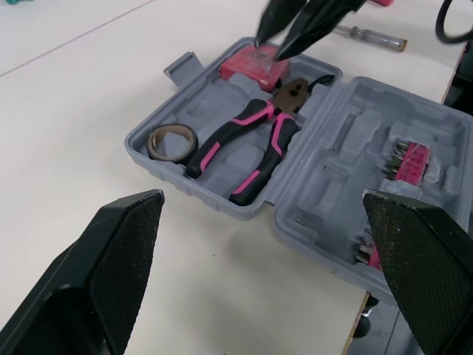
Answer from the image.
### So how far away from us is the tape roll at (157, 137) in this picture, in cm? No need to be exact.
Roughly 24 cm

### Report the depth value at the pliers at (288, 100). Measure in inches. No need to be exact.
Roughly 11 in

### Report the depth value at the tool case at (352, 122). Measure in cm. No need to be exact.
Roughly 26 cm

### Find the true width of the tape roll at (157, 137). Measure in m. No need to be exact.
Roughly 0.04 m

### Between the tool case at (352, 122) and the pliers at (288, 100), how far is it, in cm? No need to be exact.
Roughly 6 cm

